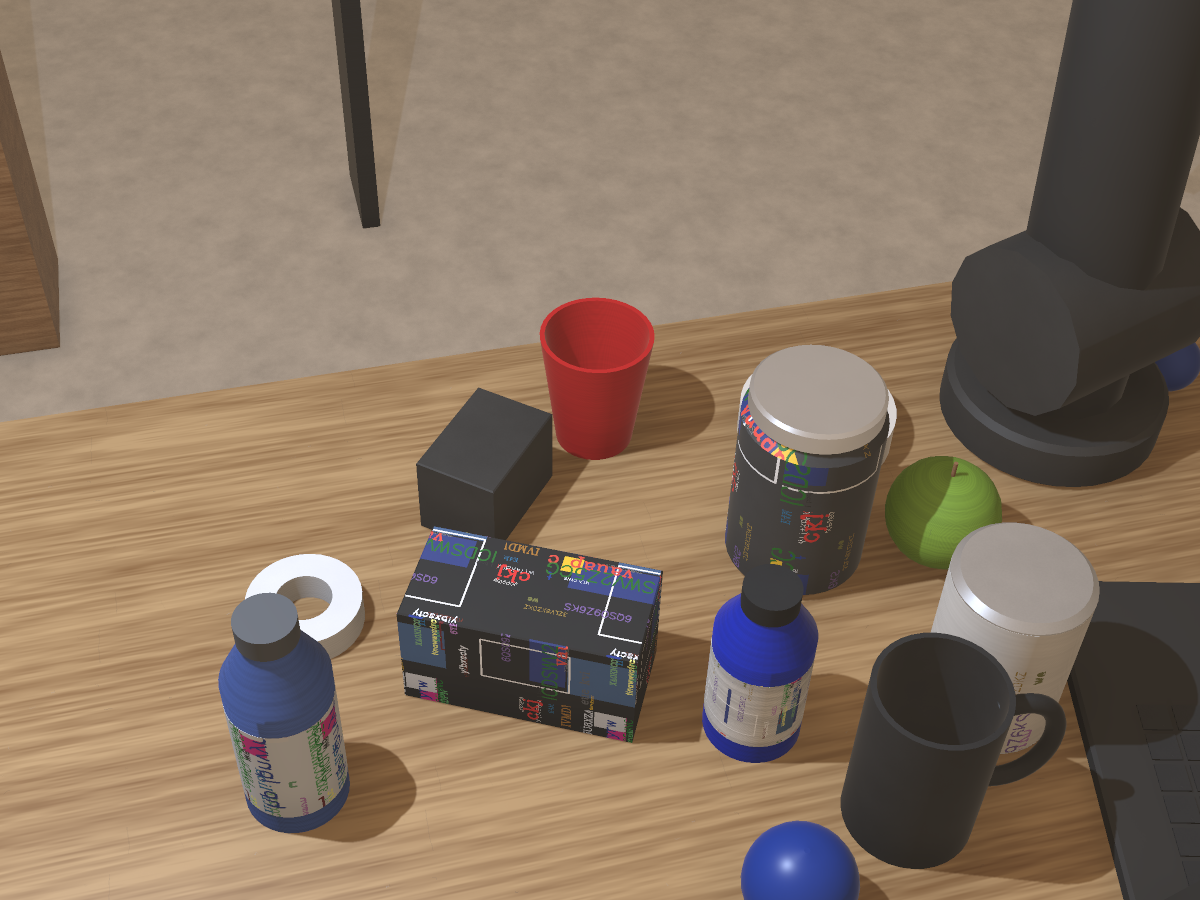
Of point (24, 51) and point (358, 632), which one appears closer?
point (358, 632)

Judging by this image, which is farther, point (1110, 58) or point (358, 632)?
point (358, 632)

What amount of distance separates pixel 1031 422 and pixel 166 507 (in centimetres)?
53.3

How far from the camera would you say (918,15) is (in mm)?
3258

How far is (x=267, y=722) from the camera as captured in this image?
726 mm

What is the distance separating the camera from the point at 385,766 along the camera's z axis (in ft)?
2.702

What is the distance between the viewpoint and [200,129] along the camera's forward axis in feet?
9.499

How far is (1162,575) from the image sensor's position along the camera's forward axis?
36.69 inches

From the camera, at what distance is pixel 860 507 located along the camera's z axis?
869 mm

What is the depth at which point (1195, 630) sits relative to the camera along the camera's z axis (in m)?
0.888

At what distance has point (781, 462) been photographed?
0.837m

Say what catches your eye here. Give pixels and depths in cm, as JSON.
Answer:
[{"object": "can", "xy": [1021, 609], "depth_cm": 76.8}, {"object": "box", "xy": [530, 633], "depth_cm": 79.8}]

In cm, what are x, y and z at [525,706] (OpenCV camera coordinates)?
(-4.0, 13.7, 83.6)

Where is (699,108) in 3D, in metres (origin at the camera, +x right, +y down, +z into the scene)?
(0.190, -0.652, 2.989)

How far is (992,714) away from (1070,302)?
259 mm

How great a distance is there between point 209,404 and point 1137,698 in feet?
1.943

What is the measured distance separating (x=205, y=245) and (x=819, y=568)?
77.79 inches

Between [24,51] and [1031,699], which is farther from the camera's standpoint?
[24,51]
